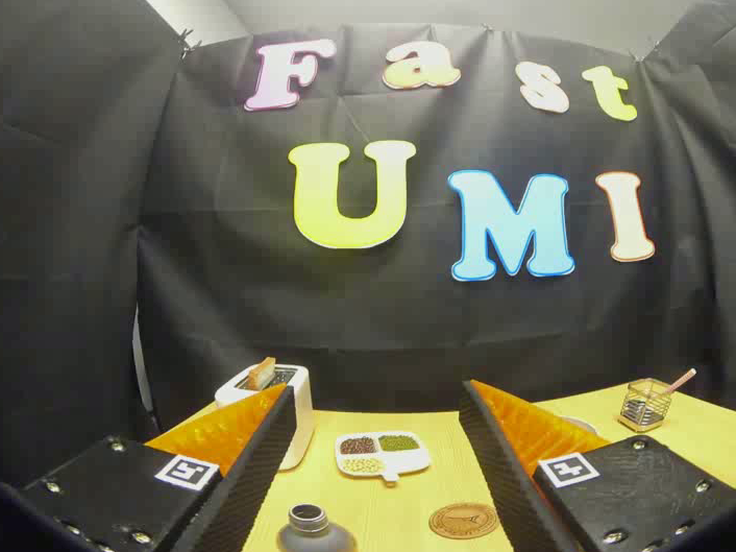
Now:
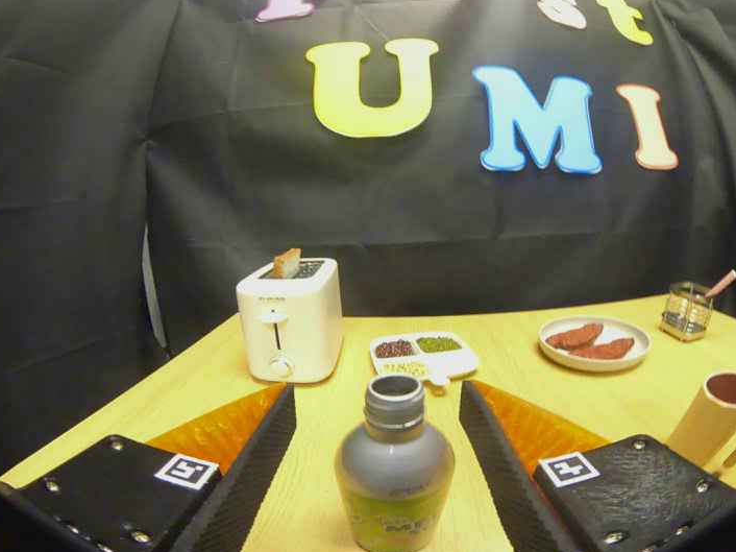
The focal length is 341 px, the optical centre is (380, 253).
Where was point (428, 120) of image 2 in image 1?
[403, 229]
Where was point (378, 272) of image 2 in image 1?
[350, 374]
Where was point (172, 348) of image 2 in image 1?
[158, 413]
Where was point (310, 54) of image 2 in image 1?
[292, 155]
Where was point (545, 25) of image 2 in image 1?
[526, 113]
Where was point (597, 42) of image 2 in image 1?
[579, 125]
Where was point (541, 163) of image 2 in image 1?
[512, 270]
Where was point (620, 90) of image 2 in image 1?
[599, 180]
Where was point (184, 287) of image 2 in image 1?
[171, 370]
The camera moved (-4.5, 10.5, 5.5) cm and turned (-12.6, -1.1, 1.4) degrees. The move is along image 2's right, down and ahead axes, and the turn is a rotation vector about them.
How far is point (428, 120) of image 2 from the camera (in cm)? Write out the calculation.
Same point in image 1: (403, 229)
Lens distortion: too large to triangulate
Estimated depth ≈ 71.3 cm
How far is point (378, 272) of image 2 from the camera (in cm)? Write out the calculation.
Same point in image 1: (350, 374)
Lens distortion: too large to triangulate
Estimated depth ≈ 75.0 cm
